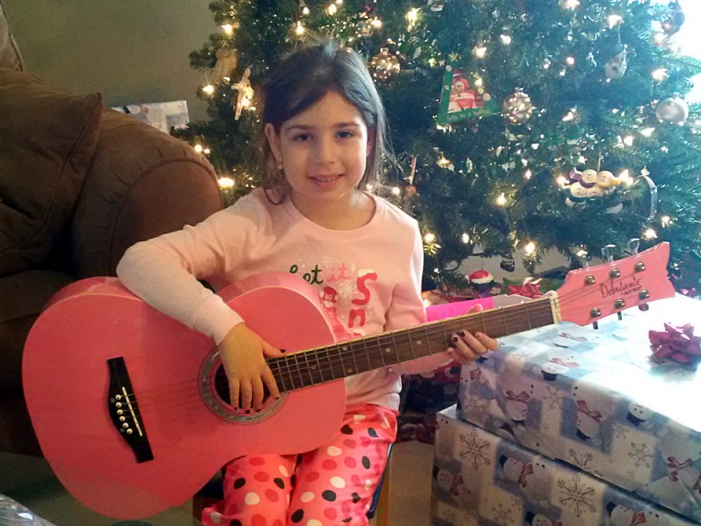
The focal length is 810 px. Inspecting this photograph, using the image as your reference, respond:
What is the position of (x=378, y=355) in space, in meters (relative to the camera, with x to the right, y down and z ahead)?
(0.04, 0.14, 1.22)

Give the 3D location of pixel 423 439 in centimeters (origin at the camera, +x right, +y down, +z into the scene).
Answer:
(18, 44, 201)

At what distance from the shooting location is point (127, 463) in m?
1.18

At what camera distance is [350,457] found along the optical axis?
1.22 metres

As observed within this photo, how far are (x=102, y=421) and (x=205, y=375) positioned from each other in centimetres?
16

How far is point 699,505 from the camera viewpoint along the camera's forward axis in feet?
4.23

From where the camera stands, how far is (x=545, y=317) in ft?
4.13

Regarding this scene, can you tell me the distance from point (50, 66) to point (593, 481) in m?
2.04

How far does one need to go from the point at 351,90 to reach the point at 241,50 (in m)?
0.77

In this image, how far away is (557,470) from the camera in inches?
56.9

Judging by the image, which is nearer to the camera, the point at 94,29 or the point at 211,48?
the point at 211,48

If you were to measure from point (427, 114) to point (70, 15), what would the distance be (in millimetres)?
1302

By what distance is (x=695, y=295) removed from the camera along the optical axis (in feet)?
7.33

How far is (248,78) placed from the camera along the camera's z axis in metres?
1.93

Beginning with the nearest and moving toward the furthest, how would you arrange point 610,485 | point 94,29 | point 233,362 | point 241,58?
point 233,362 → point 610,485 → point 241,58 → point 94,29

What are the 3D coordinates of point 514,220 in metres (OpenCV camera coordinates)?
(0.39, -0.10, 1.95)

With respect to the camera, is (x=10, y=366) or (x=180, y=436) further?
(x=10, y=366)

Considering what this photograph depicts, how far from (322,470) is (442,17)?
3.33 ft

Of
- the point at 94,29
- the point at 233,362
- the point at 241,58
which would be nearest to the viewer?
the point at 233,362

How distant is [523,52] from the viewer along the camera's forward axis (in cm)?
174

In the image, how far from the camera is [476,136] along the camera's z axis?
1.91 m

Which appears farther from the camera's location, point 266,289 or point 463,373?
point 463,373

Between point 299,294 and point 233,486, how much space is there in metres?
0.29
